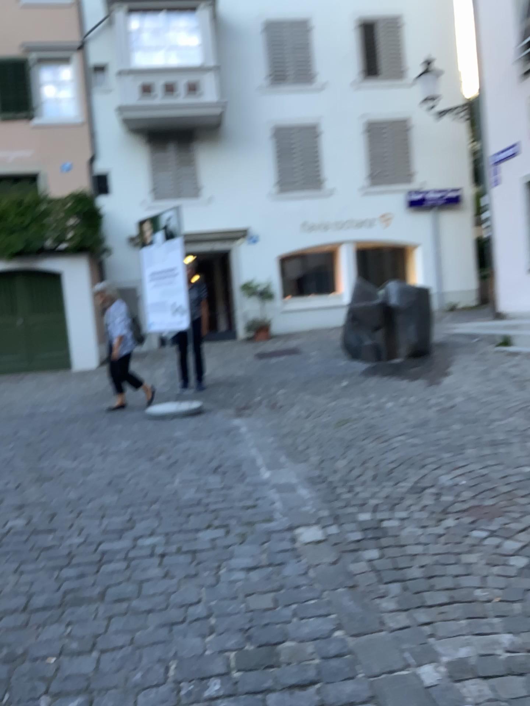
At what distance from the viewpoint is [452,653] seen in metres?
1.94

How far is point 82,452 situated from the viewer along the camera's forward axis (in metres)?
4.74

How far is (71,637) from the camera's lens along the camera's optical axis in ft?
7.36

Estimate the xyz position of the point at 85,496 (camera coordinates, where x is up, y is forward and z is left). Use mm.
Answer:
(-954, 3738, 1124)

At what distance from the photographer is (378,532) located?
9.51 feet

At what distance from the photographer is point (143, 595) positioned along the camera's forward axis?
8.18ft

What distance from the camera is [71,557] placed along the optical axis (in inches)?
115

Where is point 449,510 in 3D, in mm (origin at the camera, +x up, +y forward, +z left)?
(-851, 3057, -960)

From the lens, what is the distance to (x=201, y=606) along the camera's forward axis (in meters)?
2.37

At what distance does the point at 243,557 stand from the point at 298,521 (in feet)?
1.51

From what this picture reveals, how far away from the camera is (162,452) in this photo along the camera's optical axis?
4586 millimetres

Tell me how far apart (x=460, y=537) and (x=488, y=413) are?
2.25 metres

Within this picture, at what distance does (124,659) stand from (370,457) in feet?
7.73

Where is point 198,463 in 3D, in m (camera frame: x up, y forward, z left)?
(-0.85, 4.27, 0.47)

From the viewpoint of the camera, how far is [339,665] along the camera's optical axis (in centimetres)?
195

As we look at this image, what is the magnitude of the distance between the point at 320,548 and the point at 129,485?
159 cm
